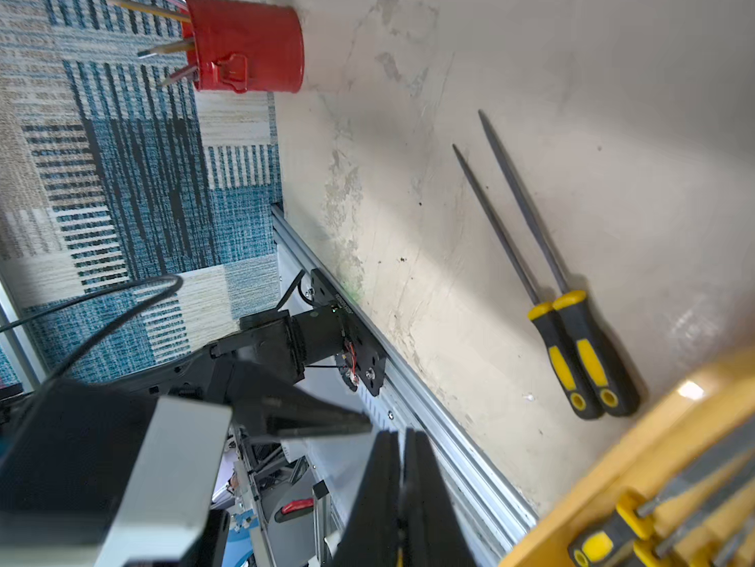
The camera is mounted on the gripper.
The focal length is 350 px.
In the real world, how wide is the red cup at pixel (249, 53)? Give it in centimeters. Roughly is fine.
I'd put it at 12cm.
